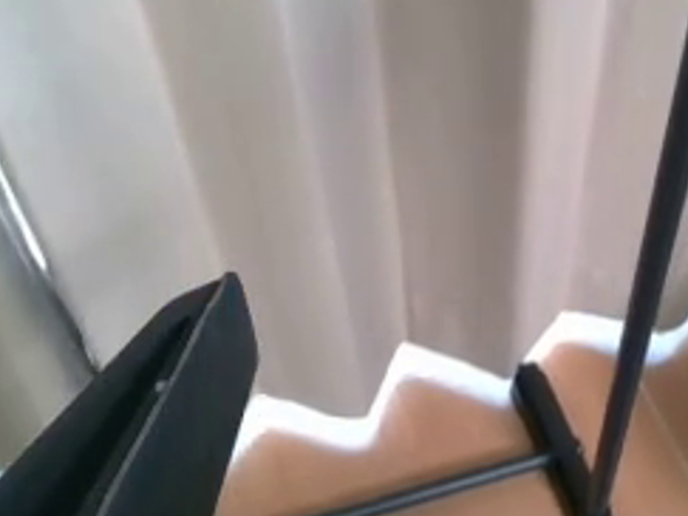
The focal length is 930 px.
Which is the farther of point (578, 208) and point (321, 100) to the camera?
point (578, 208)

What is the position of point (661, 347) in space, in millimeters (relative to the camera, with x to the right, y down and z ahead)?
(378, 104, 1066)

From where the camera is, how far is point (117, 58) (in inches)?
27.45

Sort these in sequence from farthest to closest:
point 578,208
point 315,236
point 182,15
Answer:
1. point 578,208
2. point 315,236
3. point 182,15

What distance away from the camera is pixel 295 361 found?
94.4cm

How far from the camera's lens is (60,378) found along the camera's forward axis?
0.841m

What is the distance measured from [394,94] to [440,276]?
22.1cm

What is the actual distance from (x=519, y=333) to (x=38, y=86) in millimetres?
532

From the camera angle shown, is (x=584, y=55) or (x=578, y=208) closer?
(x=584, y=55)

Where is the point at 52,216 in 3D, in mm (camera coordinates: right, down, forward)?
(-200, -27, 712)

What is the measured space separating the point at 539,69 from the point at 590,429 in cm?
42.8

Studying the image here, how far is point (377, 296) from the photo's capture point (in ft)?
3.053

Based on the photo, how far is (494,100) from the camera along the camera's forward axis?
2.550 feet

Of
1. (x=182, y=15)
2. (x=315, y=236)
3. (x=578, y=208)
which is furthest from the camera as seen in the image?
(x=578, y=208)

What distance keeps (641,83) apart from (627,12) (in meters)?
0.073

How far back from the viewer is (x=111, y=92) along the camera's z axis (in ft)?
2.312

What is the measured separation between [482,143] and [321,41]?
18.2cm

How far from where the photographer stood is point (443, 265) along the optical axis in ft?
3.077

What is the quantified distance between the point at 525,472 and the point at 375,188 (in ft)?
1.127

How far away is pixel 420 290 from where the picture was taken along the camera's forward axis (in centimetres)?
97.2

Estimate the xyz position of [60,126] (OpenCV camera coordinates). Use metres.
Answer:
(-0.186, -0.088, 0.688)

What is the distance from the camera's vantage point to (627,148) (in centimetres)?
89.4
